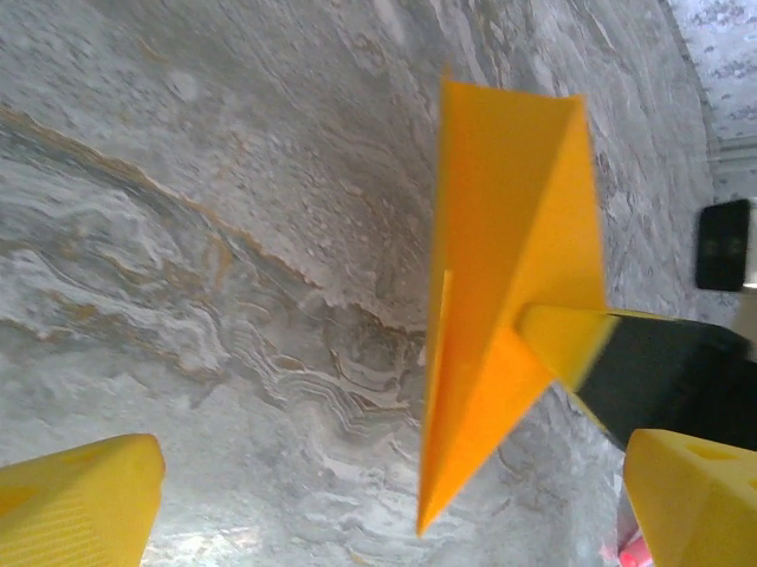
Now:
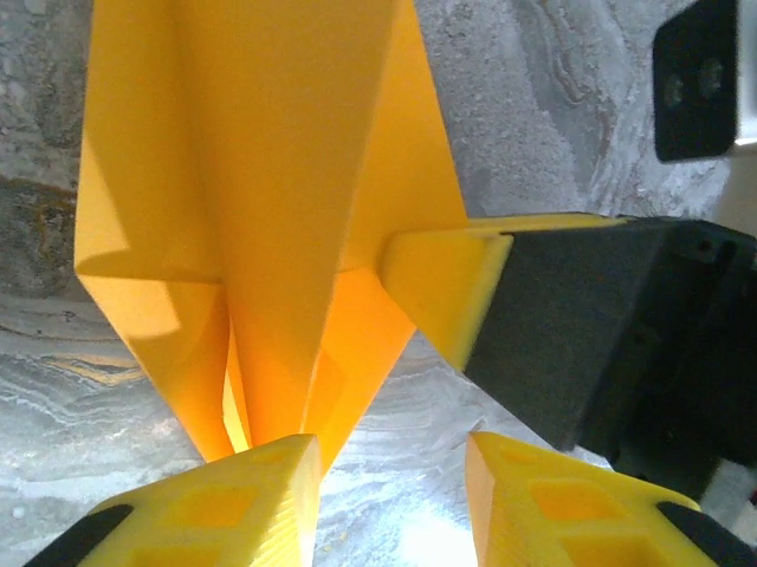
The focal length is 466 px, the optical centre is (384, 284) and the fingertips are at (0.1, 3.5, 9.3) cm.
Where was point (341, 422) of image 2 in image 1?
[463, 464]
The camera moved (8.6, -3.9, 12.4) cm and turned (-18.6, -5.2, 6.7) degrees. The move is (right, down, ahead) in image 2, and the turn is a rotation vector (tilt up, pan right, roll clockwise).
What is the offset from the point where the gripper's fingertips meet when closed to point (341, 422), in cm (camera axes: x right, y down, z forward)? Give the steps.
In image 1: (463, 464)
Lens distortion: small
Corrected for the turn = (463, 464) rotated by (18.6, 5.2, -6.7) degrees = (512, 294)
Parallax in x = 512 - 341 = 171 px
Pixels from centre = 512 - 384 = 128 px
Depth = (focal length * move right - pixels from centre * move ahead) / parallax = (466 * 8.6 - 128 * 12.4) / 171 = (4007.6 - 1587.2) / 171 = 2420.4 / 171 = 14.2 cm
Right of the camera = (x - centre x) * depth / focal length = (341 - 384) * 14.2 / 466 = -1.3 cm
Down from the camera = (y - centre y) * depth / focal length = (422 - 284) * 14.2 / 466 = 4.2 cm
From the fingertips = (right, down, depth) - fingertips = (-1.3, 4.2, 14.2) - (0.1, 3.5, 9.3) = (-1.4, 0.7, 4.9) cm
Between the fingers? no
